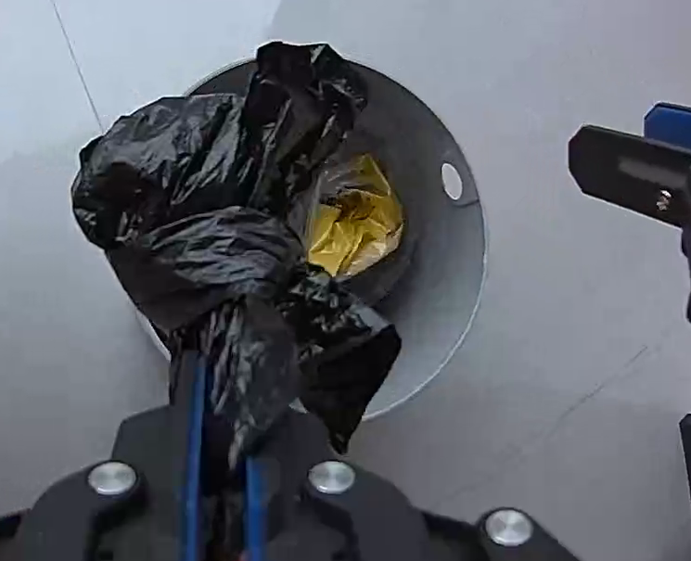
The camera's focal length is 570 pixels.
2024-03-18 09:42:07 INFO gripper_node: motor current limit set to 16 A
**Question:** Figure out whether pixel x=148, y=379 or the black trash bag at pixel x=217, y=218 is nearer the camera. Answer in a sentence.
**Answer:** The nearer one is the black trash bag at pixel x=217, y=218.

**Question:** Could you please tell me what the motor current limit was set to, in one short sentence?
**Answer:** The motor current limit was set to 16 A.

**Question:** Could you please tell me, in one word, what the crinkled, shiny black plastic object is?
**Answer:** Bag

**Question:** Camera-to-pixel x=419, y=536 range (centimetres)? No need to be exact. Tell me briefly.
**Answer:** Estimated at 7 cm.

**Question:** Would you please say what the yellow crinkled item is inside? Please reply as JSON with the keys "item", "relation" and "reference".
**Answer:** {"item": "yellow crinkled item", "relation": "in", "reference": "grey bin"}

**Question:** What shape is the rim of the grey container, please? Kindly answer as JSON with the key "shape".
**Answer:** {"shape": "round"}

